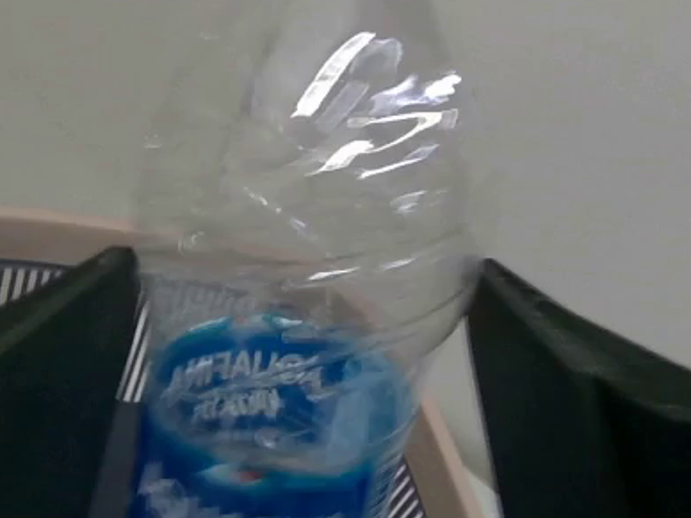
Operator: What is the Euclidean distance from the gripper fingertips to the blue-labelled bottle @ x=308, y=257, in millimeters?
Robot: 28
